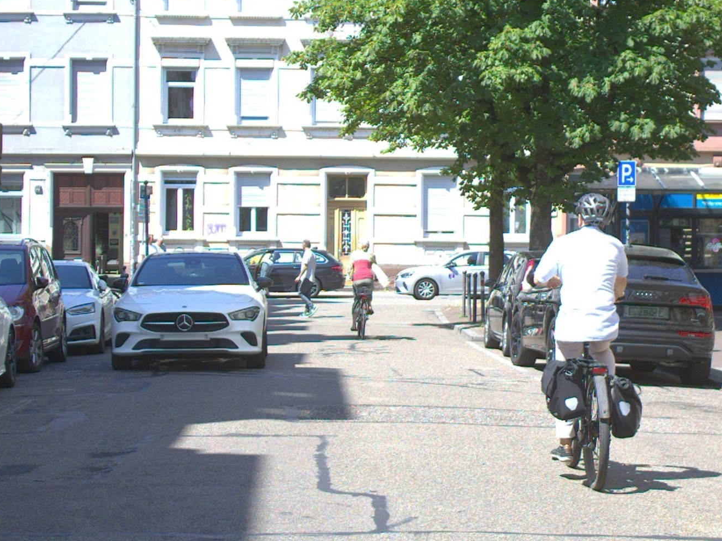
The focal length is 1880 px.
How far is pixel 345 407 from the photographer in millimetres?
16828

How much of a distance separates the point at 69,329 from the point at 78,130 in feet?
122

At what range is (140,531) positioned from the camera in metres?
9.92

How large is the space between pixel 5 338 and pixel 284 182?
42.3 metres

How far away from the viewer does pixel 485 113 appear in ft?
121

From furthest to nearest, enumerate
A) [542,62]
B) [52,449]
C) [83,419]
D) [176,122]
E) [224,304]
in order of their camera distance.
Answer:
1. [176,122]
2. [542,62]
3. [224,304]
4. [83,419]
5. [52,449]

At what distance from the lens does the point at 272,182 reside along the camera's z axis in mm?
60670

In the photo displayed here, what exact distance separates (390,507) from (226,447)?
306 centimetres

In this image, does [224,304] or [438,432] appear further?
[224,304]

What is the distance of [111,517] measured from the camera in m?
10.4

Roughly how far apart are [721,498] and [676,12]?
20.2 meters

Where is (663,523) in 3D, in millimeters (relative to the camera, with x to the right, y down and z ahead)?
(1652, 1375, 10257)

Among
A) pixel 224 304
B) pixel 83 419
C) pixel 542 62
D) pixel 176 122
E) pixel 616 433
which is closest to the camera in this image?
pixel 616 433

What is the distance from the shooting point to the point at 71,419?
52.9 feet

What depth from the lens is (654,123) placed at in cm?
3132

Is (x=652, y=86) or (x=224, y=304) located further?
(x=652, y=86)

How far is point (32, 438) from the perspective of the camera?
47.6 feet

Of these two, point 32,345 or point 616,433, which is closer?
point 616,433

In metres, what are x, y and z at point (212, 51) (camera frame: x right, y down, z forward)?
(-4.77, -6.99, 60.38)

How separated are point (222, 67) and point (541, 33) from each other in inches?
1195

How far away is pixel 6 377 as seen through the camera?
18660 millimetres

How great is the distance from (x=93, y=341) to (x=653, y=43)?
11.0 m

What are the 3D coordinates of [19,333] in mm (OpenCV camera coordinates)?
(-3539, 650, 19522)
